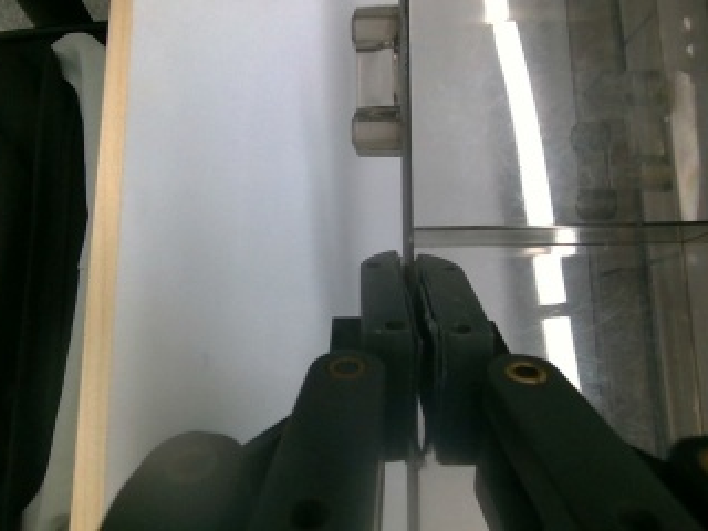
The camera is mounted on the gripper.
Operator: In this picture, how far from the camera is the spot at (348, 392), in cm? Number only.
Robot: 6.9
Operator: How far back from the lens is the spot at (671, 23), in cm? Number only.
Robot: 18.4
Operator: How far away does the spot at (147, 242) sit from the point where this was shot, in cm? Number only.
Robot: 19.1
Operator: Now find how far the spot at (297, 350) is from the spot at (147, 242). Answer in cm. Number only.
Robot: 7.4
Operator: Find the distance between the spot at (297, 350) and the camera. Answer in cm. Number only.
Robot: 18.1
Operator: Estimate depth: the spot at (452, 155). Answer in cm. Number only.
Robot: 18.6
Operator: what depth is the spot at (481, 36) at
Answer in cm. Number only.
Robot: 19.2
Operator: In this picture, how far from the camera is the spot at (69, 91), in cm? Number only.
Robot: 32.8
